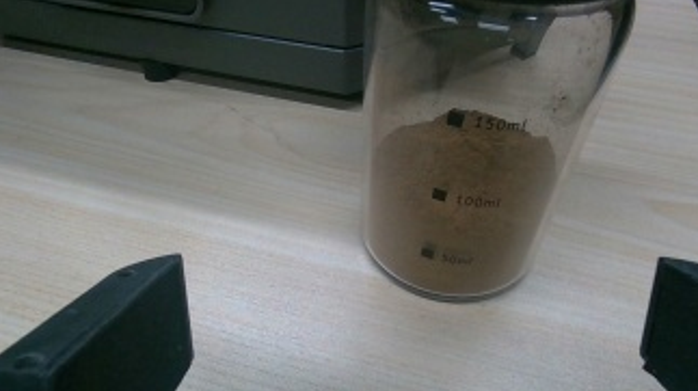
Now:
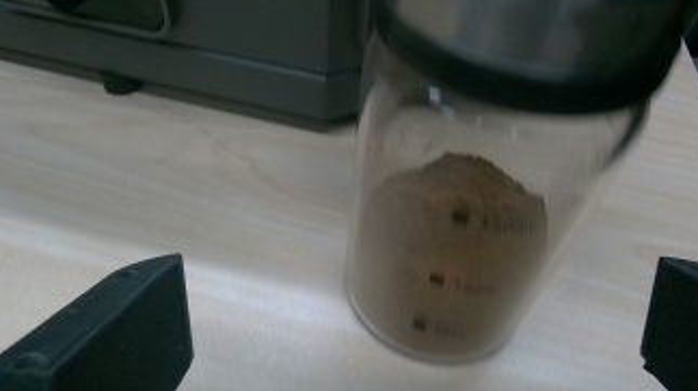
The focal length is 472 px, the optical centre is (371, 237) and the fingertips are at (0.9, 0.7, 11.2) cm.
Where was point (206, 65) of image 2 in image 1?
[234, 46]
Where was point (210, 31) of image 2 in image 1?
[238, 12]
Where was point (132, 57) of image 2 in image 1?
[169, 43]
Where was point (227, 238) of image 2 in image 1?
[252, 195]
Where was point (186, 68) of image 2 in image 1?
[217, 50]
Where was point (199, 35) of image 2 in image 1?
[228, 17]
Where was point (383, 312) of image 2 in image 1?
[394, 246]
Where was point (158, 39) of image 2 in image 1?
[192, 23]
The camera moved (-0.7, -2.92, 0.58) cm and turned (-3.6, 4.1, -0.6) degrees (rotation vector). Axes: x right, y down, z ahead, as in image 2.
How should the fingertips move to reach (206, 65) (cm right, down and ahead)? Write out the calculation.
Same point in image 1: (234, 46)
Lens distortion: small
With the camera's turn undone = (234, 46) rotated by (3.6, -4.1, 0.6) degrees = (194, 4)
Parallax in y = 4 - 65 = -61 px
Pixels from centre = 4 - 237 = -233 px
Depth = (focal length * move down - pixels from centre * move ahead) / parallax = (472 * (-2.92) - (-233) * 0.58) / (-61) = (-1378.24 - (-135.14)) / (-61) = -1243.1 / (-61) = 20.4 cm
Right of the camera = (x - centre x) * depth / focal length = (206 - 371) * 20.4 / 472 = -7.1 cm
Down from the camera = (y - centre y) * depth / focal length = (65 - 237) * 20.4 / 472 = -7.4 cm
Offset = (right, down, depth) - fingertips = (-7.1, -7.4, 20.4) - (0.9, 0.7, 11.2) = (-8.0, -8.1, 9.2) cm
Between the fingers? no
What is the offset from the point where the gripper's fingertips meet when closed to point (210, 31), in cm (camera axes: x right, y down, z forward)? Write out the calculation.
Same point in image 1: (238, 12)
Lens distortion: small
With the camera's turn undone = (238, 12) rotated by (3.6, -4.1, 0.6) degrees = (198, -33)
Parallax in y = -33 - 31 = -64 px
Pixels from centre = -33 - 237 = -270 px
Depth = (focal length * move down - pixels from centre * move ahead) / parallax = (472 * (-2.92) - (-270) * 0.58) / (-64) = (-1378.24 - (-156.6)) / (-64) = -1221.64 / (-64) = 19.1 cm
Right of the camera = (x - centre x) * depth / focal length = (210 - 371) * 19.1 / 472 = -6.5 cm
Down from the camera = (y - centre y) * depth / focal length = (31 - 237) * 19.1 / 472 = -8.3 cm
Offset = (right, down, depth) - fingertips = (-6.5, -8.3, 19.1) - (0.9, 0.7, 11.2) = (-7.4, -9.0, 7.9) cm
Between the fingers? no
